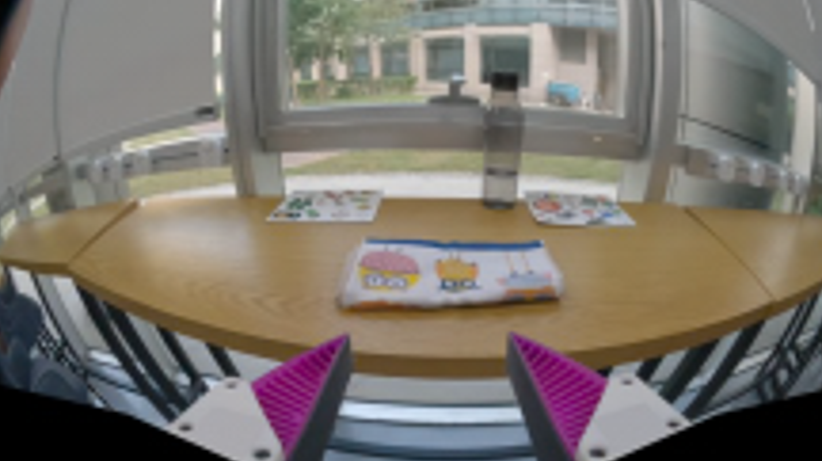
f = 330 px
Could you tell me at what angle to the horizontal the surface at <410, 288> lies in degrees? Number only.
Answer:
2
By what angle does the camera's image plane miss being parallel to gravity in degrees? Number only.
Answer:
28
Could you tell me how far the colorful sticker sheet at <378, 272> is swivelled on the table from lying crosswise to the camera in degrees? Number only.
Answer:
1
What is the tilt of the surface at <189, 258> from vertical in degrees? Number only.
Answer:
90
